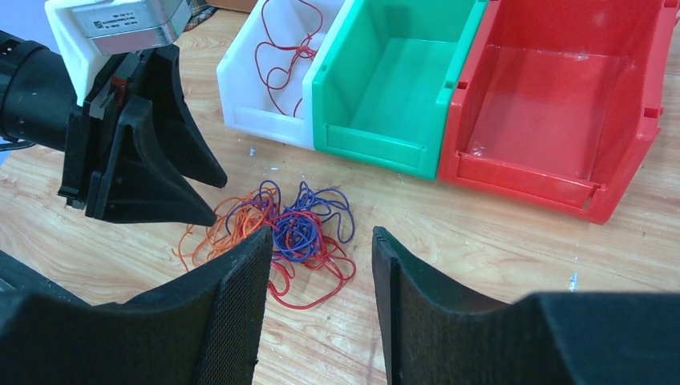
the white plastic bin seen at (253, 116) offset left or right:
left by 83 millimeters
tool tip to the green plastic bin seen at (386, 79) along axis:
255 millimeters
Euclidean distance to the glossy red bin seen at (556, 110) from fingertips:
268 millimeters
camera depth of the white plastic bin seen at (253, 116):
365 millimeters
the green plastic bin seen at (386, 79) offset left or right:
right by 59 millimeters
